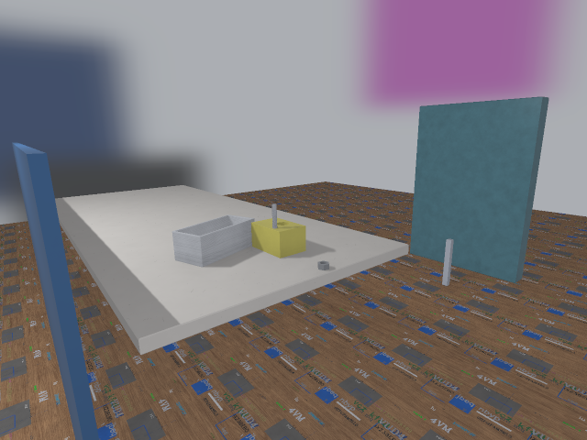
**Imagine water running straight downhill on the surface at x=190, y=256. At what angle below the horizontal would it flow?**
About 90°

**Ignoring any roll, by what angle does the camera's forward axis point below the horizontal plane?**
About 14°

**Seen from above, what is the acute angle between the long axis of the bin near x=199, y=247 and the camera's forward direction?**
About 32°

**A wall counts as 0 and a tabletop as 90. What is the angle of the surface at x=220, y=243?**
About 0°

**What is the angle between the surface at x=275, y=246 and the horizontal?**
About 90°

